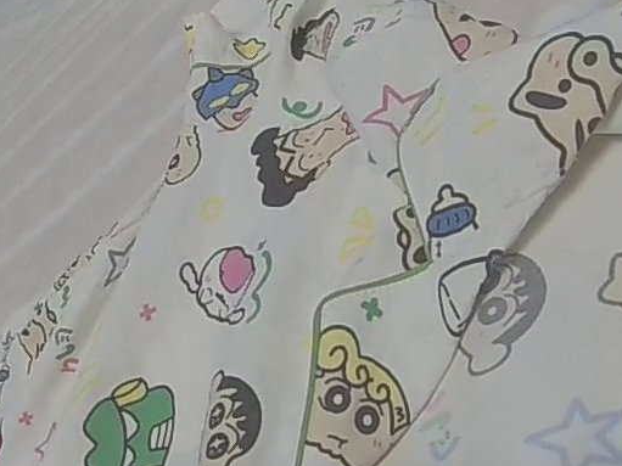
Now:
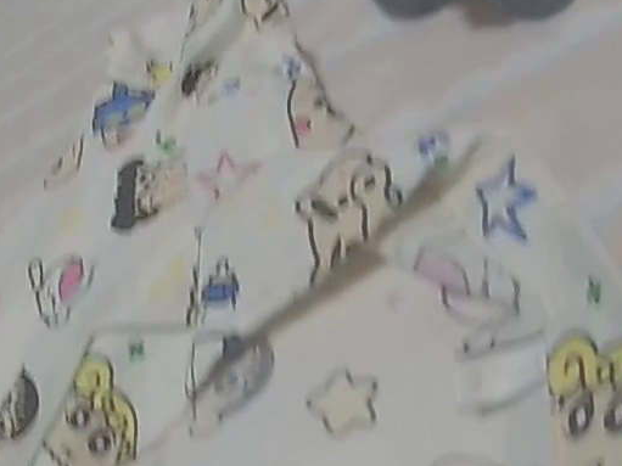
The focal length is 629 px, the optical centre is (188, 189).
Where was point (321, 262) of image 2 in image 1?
[567, 149]
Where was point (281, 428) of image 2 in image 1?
[581, 331]
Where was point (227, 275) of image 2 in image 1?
[454, 200]
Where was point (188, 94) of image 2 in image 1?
[300, 54]
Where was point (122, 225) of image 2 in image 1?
[277, 199]
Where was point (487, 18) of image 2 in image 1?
out of view
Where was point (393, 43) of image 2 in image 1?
out of view
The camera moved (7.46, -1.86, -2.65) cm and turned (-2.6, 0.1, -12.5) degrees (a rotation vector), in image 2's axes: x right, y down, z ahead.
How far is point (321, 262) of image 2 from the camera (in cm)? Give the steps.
In image 1: (567, 149)
Lens distortion: too large to triangulate
Depth by eye ≈ 20.4 cm
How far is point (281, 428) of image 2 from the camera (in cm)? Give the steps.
In image 1: (581, 331)
Lens distortion: too large to triangulate
Depth by eye ≈ 19.3 cm
